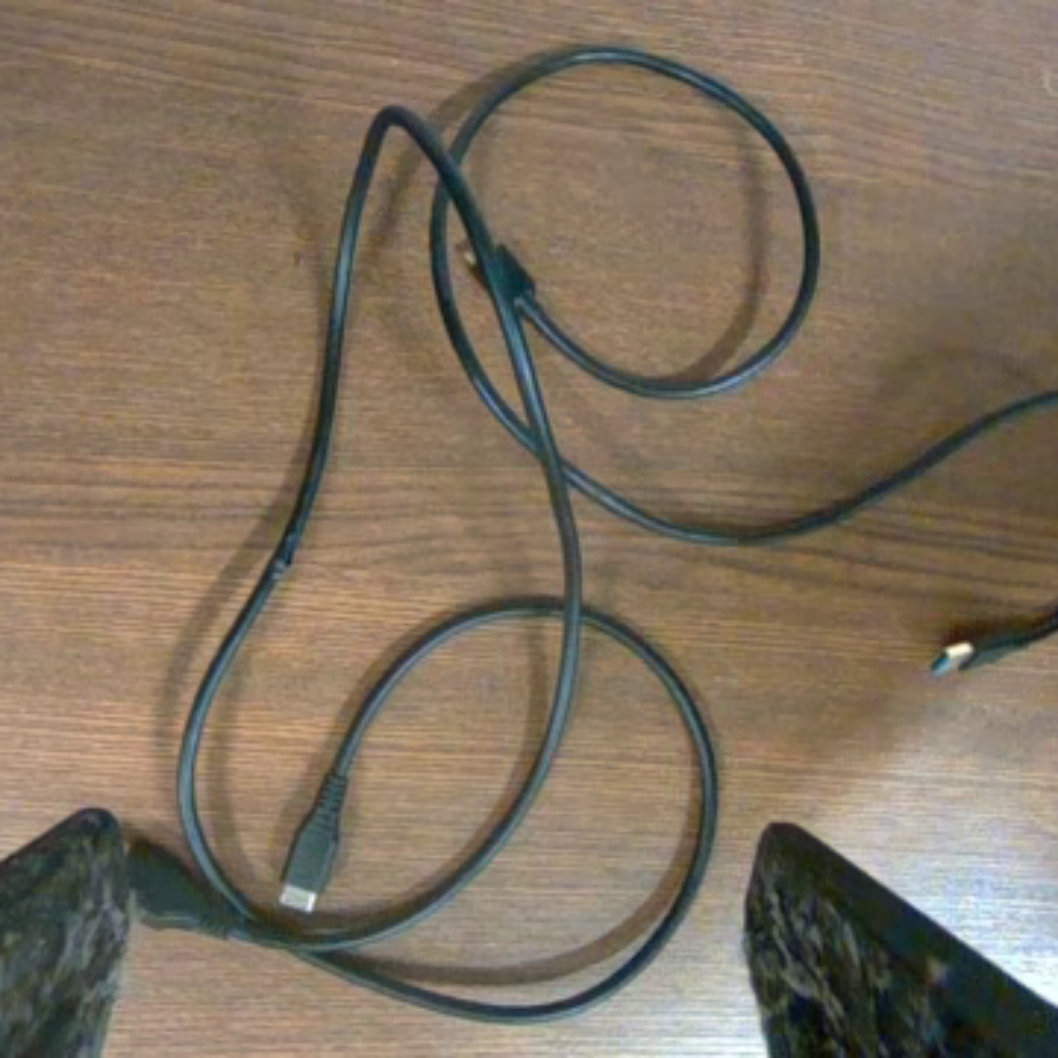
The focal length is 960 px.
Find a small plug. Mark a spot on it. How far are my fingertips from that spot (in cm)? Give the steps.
Where the fingertips would meet: at (447, 869), depth ≈ 9.5 cm
Small plug: at (315, 841), depth ≈ 32.4 cm
Forward = object depth - fingertip depth = 32.4 - 9.5 = 22.9 cm
Right of the fingertips ≈ -4.7 cm
Down from the fingertips ≈ 7.2 cm
Total distance = √(forward² + right² + down²) = √(22.9² + (-4.7)² + 7.2²) = 24.5 cm
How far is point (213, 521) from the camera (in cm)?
33.7
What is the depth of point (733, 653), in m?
0.356
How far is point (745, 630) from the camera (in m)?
0.358
